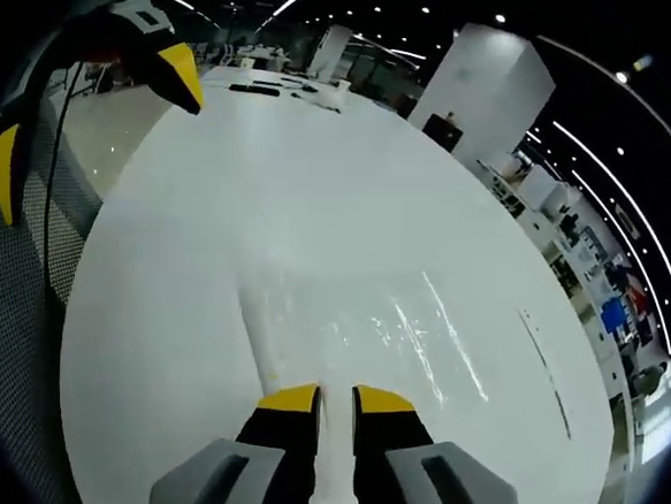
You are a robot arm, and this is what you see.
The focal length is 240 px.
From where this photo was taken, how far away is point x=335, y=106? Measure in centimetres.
72
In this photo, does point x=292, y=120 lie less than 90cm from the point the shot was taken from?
Yes.
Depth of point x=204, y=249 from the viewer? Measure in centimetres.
19
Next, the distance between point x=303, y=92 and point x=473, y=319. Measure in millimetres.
937
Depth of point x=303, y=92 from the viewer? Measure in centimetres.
80
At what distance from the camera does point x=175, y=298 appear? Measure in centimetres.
15
